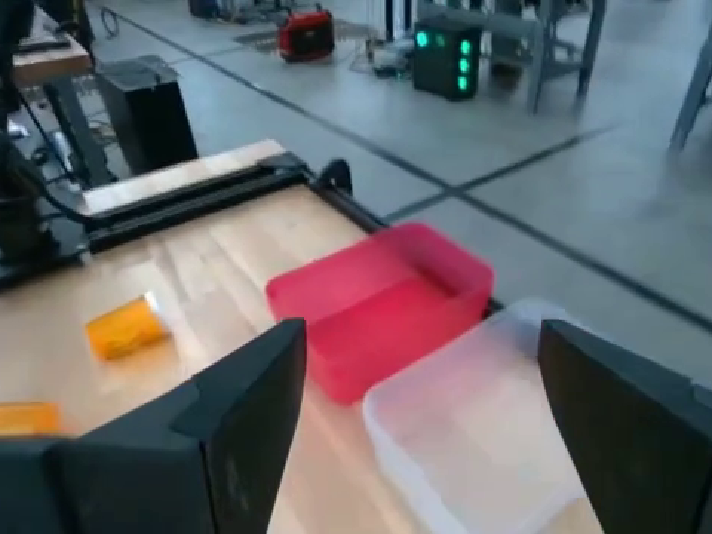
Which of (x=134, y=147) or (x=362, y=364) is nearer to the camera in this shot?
(x=362, y=364)

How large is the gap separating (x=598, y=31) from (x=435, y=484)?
408.4cm

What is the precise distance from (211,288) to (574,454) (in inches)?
20.21

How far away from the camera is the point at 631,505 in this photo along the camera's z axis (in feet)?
0.243

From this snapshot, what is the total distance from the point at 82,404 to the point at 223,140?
2914mm

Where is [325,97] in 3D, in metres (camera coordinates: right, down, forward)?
(-0.233, -1.320, 3.763)

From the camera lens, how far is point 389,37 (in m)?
4.202

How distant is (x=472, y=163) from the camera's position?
2.780 metres

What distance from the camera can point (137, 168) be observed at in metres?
2.370

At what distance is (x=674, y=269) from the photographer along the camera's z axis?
1930 mm

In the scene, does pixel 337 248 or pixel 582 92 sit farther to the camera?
pixel 582 92

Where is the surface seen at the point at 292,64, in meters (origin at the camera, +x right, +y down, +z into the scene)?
(-0.561, -1.814, 4.341)

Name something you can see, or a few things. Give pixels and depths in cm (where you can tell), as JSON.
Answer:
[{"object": "clear bin", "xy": [478, 423]}, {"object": "red bin", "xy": [376, 303], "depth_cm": 51.3}]

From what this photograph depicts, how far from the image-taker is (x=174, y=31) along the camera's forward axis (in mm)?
4961

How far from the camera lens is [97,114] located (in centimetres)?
300.6

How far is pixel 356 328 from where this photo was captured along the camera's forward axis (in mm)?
488

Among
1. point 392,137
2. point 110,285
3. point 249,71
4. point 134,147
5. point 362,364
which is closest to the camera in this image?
point 362,364

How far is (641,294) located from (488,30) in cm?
234.2
